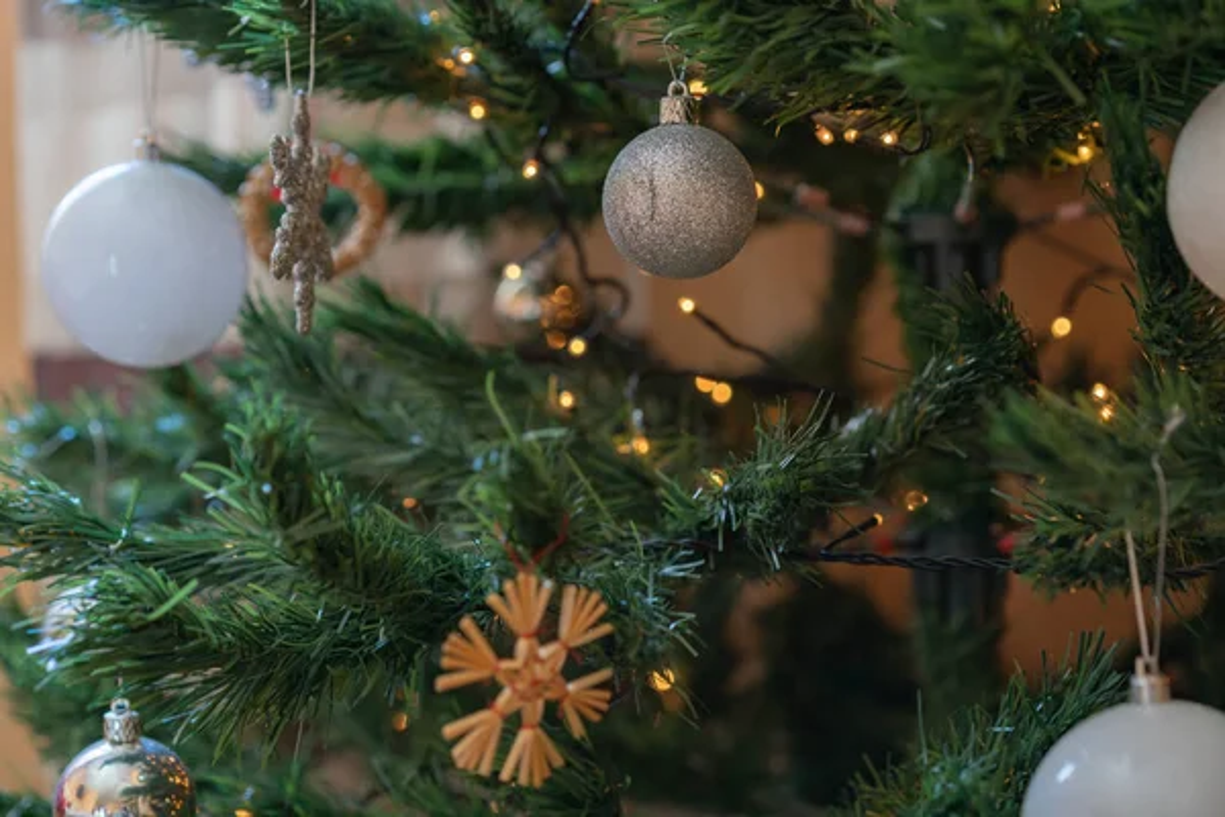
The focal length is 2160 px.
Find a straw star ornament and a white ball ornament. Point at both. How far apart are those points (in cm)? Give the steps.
Straw star ornament: pixel (525, 679), depth ~ 67.3 cm
White ball ornament: pixel (145, 264), depth ~ 85.5 cm
Offset in the image plane ~ 21.2 cm
Depth offset = 85.5 - 67.3 = 18.2 cm
Total distance = sqrt(offset in the image plane**2 + depth offset**2) = sqrt(21.2**2 + 18.2**2) = 27.9 cm
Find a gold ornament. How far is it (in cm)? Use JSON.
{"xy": [305, 211], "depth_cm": 81.9}
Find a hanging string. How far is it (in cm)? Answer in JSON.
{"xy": [1162, 548], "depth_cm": 65.6}
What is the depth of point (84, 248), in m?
0.85
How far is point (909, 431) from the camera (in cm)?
80.1
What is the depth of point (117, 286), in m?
0.85
